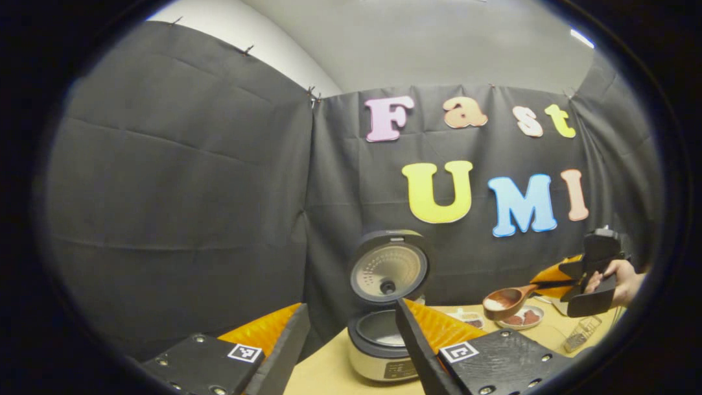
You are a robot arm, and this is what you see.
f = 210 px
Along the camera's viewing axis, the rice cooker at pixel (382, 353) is 34.4 cm out.
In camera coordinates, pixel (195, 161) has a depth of 61.1 cm.
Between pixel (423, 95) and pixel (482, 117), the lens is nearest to pixel (482, 117).
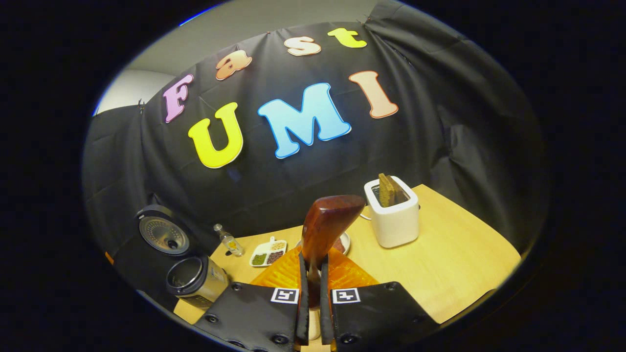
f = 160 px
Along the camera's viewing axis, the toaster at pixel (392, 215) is 33.5 cm out.
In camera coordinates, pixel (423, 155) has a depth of 65.2 cm.
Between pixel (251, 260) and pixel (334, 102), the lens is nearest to pixel (251, 260).
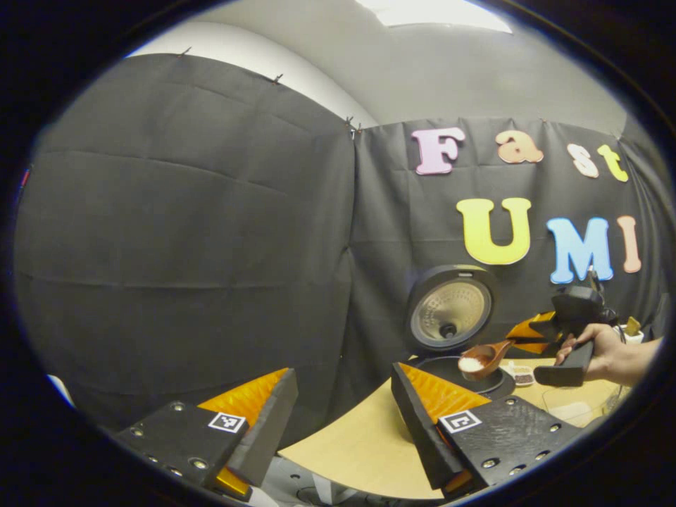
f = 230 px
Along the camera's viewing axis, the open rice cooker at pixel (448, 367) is 47.8 cm out.
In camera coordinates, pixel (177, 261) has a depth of 54.0 cm.
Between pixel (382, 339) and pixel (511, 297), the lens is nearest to pixel (511, 297).
